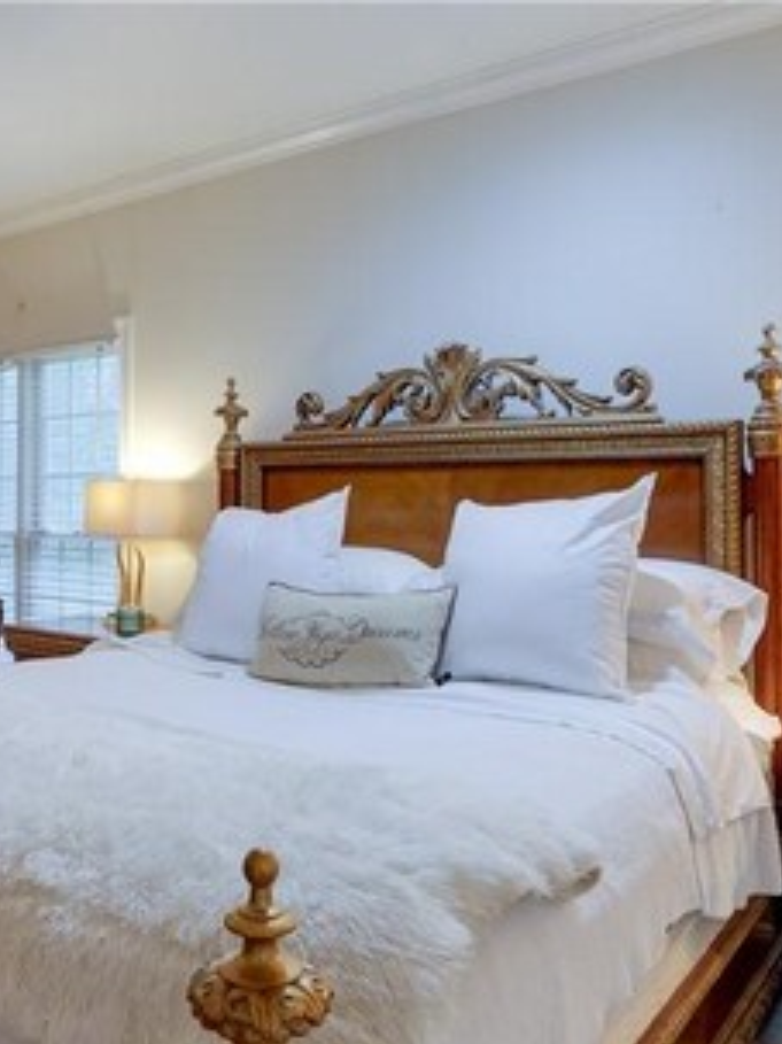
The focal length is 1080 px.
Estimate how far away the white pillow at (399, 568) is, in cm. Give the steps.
Edge pixels: (341, 567), (445, 576)
True span ≈ 29.6 cm
Apparent span = sqrt((445 - 341)^2 + (576 - 567)^2) = 104 px
Depth = focal length * true span / apparent span = 1080 * 29.6 / 104 = 307.4 cm
